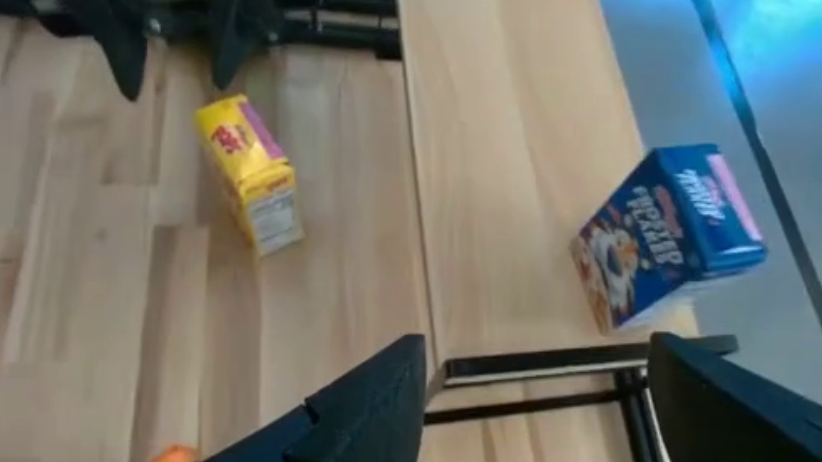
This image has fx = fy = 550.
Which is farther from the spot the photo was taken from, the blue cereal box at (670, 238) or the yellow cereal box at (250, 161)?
the yellow cereal box
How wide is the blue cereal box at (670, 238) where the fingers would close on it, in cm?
7.8 centimeters
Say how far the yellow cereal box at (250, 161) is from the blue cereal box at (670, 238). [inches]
11.3 inches
